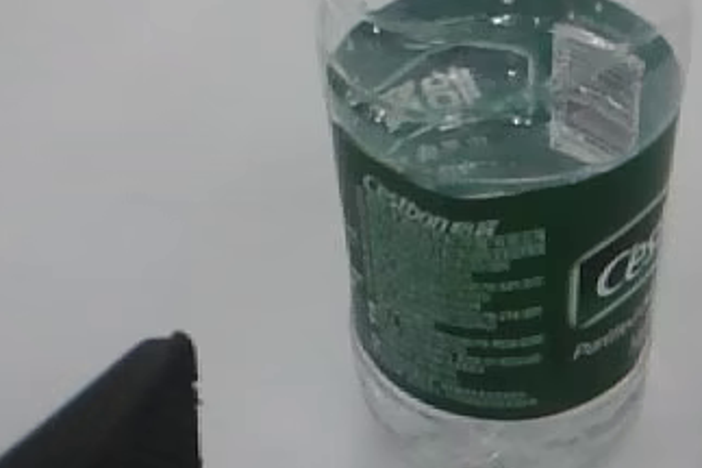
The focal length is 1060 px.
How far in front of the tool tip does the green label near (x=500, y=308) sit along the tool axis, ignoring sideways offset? 42 mm
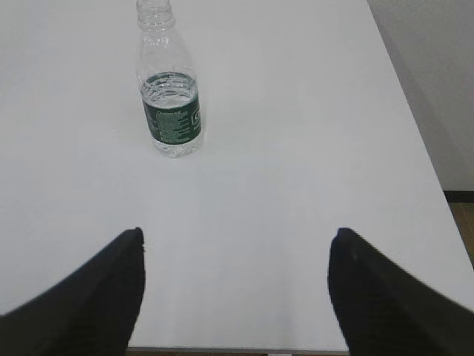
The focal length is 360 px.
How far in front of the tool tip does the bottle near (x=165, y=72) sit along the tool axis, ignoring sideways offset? 255 mm
